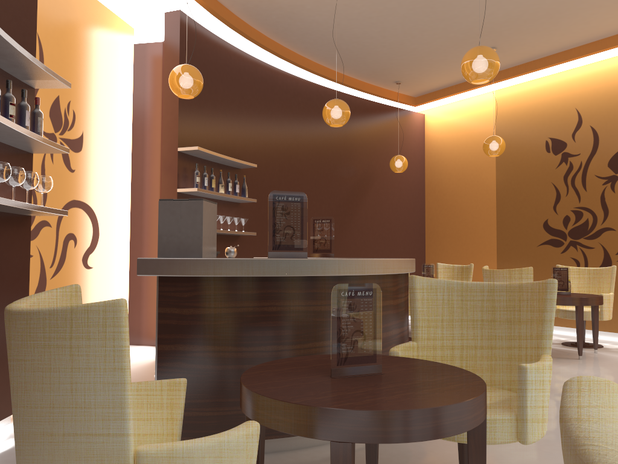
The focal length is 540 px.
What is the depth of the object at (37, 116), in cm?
344.7
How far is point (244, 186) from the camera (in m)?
6.760
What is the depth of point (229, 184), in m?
6.468
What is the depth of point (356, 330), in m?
1.952
